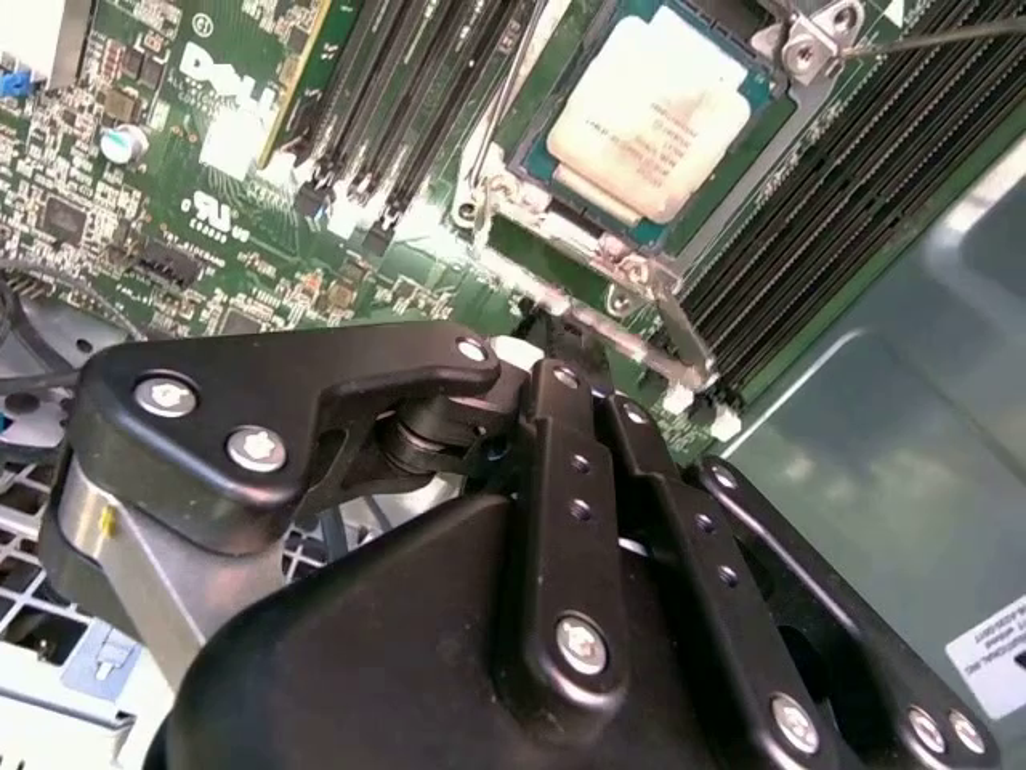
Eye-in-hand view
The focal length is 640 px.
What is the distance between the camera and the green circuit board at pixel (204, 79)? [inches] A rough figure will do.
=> roughly 7 in
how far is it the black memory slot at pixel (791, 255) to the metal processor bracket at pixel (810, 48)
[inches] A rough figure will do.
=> roughly 2 in
